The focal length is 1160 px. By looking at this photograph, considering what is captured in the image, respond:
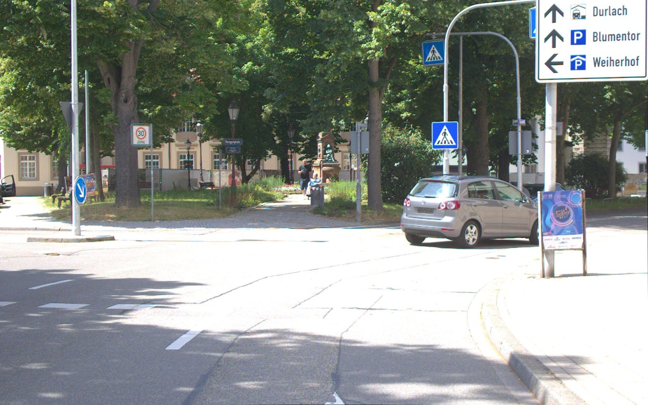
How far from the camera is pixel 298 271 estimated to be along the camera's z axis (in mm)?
19357

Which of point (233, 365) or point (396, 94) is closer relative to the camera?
point (233, 365)

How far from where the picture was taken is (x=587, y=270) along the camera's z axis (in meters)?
18.2

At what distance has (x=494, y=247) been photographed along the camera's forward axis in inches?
995

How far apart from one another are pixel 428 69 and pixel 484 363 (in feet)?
126

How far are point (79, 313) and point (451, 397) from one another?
6.10m

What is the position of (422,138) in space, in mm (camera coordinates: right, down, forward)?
(4137, -2440, 47670)

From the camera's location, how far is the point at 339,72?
37.9 m

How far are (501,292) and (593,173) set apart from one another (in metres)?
55.8

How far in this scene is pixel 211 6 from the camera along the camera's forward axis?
119 ft

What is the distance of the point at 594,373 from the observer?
28.4ft

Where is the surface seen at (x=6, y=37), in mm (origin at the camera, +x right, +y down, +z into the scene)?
(-9528, -4815, 34952)

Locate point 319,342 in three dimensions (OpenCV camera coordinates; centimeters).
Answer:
(-2, 136, 1094)

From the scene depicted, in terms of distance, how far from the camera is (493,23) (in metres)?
40.2

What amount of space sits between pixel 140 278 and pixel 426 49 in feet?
83.1

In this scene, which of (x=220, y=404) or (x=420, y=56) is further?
(x=420, y=56)

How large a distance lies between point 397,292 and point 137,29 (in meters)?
21.3

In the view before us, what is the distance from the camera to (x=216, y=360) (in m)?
9.96

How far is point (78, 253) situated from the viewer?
2363cm

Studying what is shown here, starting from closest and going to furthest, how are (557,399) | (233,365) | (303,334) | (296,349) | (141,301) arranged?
(557,399) < (233,365) < (296,349) < (303,334) < (141,301)

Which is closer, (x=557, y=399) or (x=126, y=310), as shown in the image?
(x=557, y=399)

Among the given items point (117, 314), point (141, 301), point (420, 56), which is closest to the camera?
point (117, 314)

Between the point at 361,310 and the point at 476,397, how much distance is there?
5487mm
